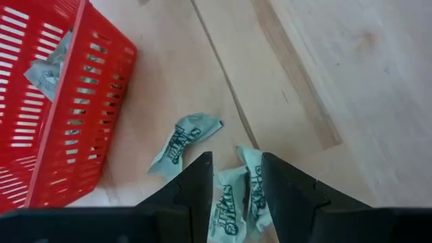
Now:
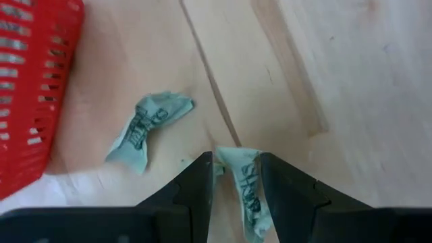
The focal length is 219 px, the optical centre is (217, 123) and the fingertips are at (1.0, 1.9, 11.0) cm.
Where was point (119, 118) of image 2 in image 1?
[160, 138]
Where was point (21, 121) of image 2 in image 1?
[86, 140]
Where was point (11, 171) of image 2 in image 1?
[74, 181]
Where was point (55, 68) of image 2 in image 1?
[112, 98]
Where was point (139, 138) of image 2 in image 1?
[176, 153]
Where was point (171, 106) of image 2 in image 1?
[203, 125]
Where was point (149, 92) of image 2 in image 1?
[186, 114]
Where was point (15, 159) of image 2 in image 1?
[79, 171]
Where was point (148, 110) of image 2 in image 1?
[184, 128]
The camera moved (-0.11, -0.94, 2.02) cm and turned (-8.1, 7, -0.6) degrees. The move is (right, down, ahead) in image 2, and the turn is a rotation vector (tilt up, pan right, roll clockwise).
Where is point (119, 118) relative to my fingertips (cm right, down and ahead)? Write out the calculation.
Same point in image 1: (160, 138)
Lens distortion: small
Without the rotation = (160, 138) rotated by (8.1, -7, 0.6) degrees = (130, 106)
Disparity in y = 106 - 118 = -12 px
Pixels from centre = 106 - 123 = -17 px
Depth = (focal length * move down - pixels from centre * move ahead) / disparity = (219 * (-0.94) - (-17) * 2.02) / (-12) = (-205.86 - (-34.34)) / (-12) = -171.52 / (-12) = 14.3 cm
Right of the camera = (x - centre x) * depth / focal length = (119 - 217) * 14.3 / 219 = -6.4 cm
Down from the camera = (y - centre y) * depth / focal length = (118 - 123) * 14.3 / 219 = -0.3 cm
From the fingertips = (right, down, depth) - fingertips = (-6.4, -0.3, 14.3) - (1.0, 1.9, 11.0) = (-7.4, -2.2, 3.3) cm
Would closing now pinch that exact spot? no
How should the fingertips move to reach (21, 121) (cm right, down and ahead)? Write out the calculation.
Same point in image 1: (86, 140)
Lens distortion: small
Without the rotation = (86, 140) rotated by (8.1, -7, 0.6) degrees = (47, 107)
Disparity in x = 47 - 21 = 26 px
Pixels from centre = 47 - 217 = -170 px
Depth = (focal length * move right - pixels from centre * move ahead) / disparity = (219 * (-0.11) - (-170) * 2.02) / 26 = (-24.09 - (-343.4)) / 26 = 319.31 / 26 = 12.3 cm
Right of the camera ~ -11.2 cm
Down from the camera ~ -0.1 cm
From the fingertips = (right, down, depth) - fingertips = (-11.2, -0.1, 12.3) - (1.0, 1.9, 11.0) = (-12.2, -2.0, 1.3) cm
Would closing now pinch that exact spot? no
